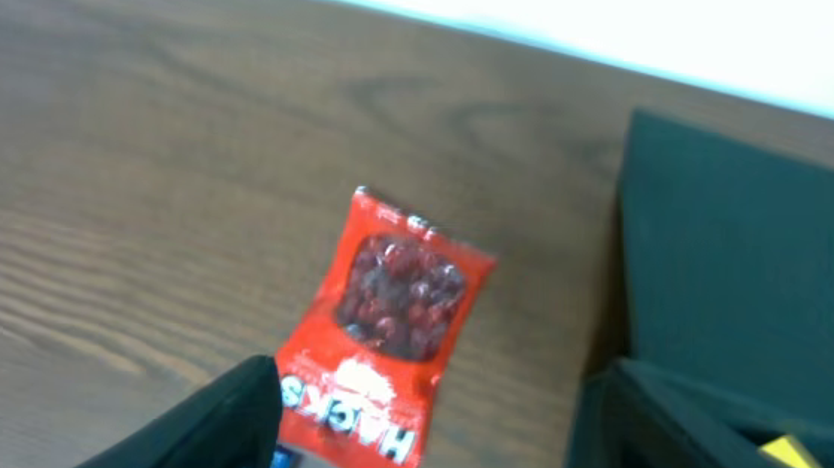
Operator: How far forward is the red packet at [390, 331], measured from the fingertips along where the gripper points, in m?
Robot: 0.17 metres.
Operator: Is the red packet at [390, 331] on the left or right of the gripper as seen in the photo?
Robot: Left.
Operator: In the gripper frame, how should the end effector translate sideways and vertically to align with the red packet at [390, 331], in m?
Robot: Left 0.03 metres, down 0.13 metres.
